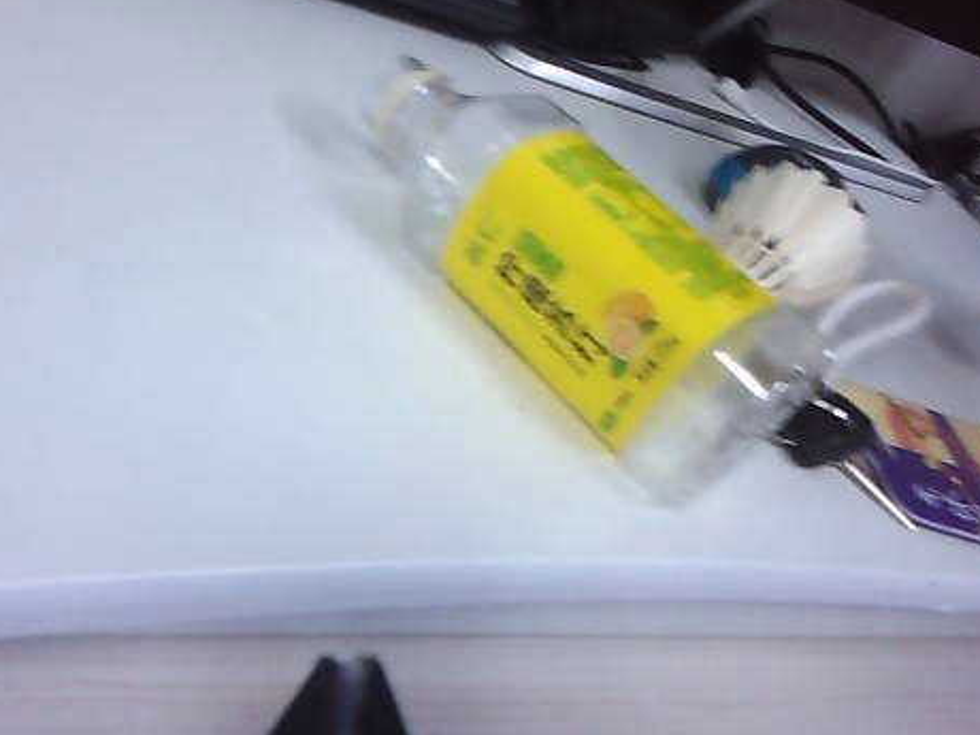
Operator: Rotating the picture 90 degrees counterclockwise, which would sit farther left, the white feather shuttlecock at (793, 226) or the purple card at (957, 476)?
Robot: the white feather shuttlecock
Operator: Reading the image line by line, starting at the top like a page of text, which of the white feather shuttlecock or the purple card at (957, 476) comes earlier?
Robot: the white feather shuttlecock
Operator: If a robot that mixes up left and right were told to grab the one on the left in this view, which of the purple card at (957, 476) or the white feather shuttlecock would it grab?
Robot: the purple card
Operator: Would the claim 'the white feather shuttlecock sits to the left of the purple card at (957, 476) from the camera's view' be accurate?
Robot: yes
